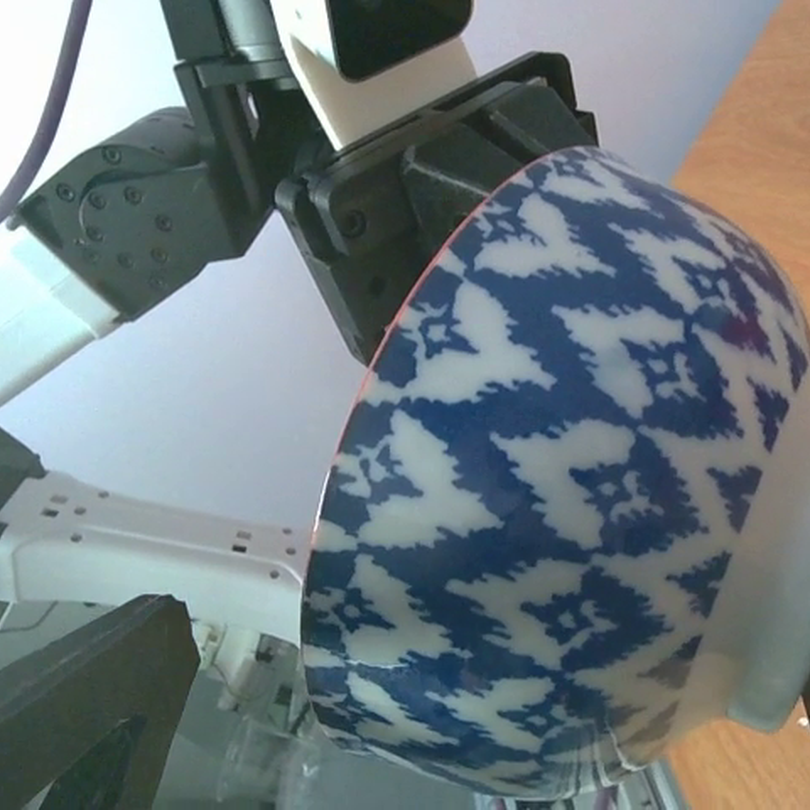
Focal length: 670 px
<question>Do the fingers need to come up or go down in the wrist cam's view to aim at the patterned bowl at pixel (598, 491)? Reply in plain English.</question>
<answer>In this camera frame, the fingers aim at the patterned bowl at pixel (598, 491) once they move up.</answer>
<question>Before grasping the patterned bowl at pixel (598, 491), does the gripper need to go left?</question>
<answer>No.</answer>
